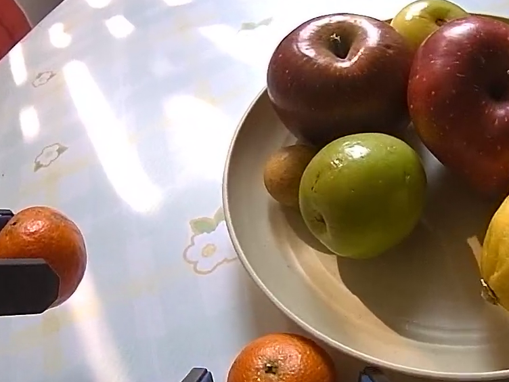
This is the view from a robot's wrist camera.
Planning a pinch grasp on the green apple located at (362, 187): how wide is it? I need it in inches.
It's about 1.9 in across.

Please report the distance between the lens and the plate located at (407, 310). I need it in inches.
7.4 in, roughly.

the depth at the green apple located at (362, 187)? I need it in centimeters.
Depth: 17.3 cm.

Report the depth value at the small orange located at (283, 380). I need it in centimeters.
Looks like 15.9 cm.

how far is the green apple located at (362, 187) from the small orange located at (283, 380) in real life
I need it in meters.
I'd say 0.070 m.

